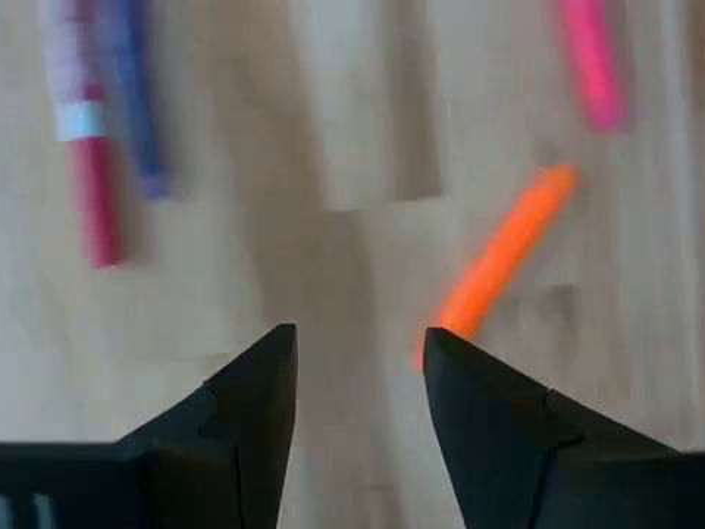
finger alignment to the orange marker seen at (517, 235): 5.8 cm right, 0.9 cm up
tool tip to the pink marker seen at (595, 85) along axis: 8.3 cm
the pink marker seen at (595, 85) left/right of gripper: Right
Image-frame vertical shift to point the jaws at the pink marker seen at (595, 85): Up
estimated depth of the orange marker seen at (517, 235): 16.9 cm
